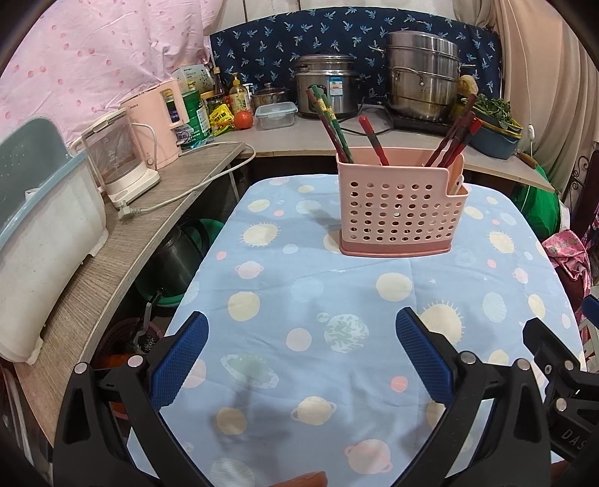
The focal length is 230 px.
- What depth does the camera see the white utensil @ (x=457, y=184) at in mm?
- 273 mm.
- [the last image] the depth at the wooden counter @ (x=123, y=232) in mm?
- 345 mm.
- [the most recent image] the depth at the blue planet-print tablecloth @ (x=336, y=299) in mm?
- 288 mm.
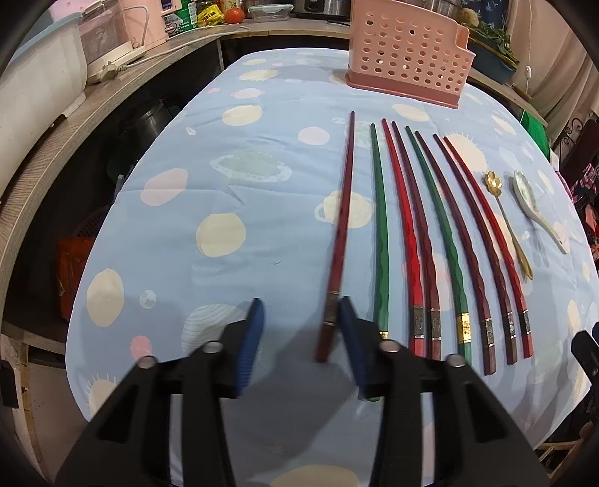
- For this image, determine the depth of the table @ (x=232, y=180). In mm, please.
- 173 mm.
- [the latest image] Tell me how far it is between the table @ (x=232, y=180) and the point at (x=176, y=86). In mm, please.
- 508 mm.
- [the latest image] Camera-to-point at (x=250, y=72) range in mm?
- 303 mm.
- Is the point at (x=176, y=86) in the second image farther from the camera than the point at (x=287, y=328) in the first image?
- Yes.
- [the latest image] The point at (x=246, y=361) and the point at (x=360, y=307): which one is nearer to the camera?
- The point at (x=246, y=361).
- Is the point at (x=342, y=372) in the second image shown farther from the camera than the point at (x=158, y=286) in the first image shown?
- No.
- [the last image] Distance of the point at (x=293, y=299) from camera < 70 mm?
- No.
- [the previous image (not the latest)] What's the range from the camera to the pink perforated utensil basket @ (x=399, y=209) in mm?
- 273 mm.
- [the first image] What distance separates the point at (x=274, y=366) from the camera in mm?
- 233 mm.
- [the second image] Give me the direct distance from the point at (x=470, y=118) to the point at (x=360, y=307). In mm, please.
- 345 mm.
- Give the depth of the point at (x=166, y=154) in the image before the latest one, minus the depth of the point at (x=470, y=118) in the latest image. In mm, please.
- 306 mm.
